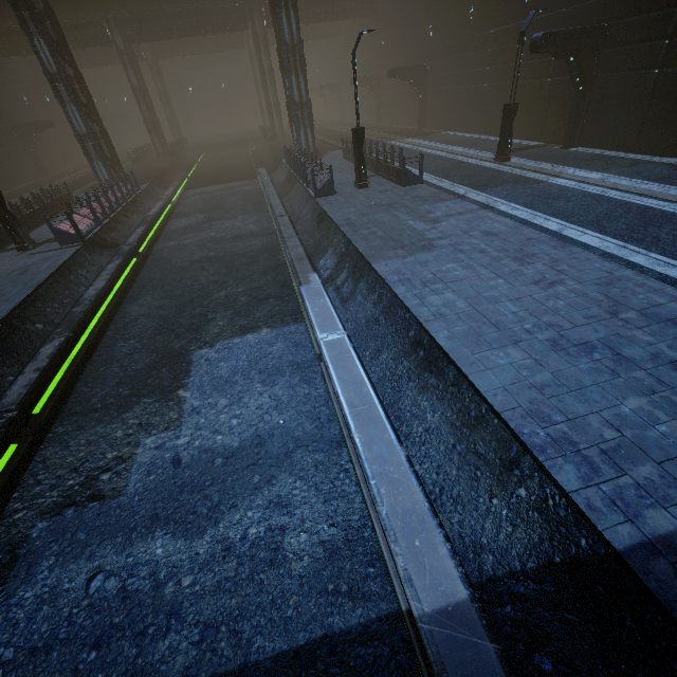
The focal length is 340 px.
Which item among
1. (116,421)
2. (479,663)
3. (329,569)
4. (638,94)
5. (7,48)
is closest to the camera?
(479,663)

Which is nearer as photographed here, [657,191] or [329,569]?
[329,569]

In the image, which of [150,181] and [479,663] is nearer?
[479,663]

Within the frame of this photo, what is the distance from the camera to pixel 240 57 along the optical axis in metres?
61.9

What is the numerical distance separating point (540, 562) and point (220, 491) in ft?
14.8

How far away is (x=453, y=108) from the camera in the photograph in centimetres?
2805

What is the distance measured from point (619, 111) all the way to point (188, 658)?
23986mm

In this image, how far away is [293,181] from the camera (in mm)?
21156

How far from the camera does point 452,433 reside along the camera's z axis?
5.39 metres

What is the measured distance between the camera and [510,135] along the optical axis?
16562mm

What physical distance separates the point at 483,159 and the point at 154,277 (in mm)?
17517

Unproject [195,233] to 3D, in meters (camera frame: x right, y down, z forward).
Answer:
(-7.32, -5.37, 17.28)

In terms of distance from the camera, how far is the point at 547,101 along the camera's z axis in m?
19.5

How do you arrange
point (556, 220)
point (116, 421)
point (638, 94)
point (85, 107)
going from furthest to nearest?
point (85, 107)
point (638, 94)
point (556, 220)
point (116, 421)

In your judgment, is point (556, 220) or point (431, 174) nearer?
point (556, 220)

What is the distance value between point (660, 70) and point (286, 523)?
2179 centimetres

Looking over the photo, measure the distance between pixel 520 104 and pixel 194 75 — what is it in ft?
223

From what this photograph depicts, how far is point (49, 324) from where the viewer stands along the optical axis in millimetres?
10172

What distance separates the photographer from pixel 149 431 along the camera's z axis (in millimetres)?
6738

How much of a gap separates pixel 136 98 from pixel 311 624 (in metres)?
47.3

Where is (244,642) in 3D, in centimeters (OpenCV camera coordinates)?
(-108, 352, 392)

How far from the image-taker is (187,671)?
378 cm

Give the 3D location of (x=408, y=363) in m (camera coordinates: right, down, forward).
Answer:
(1.41, 0.50, 6.80)
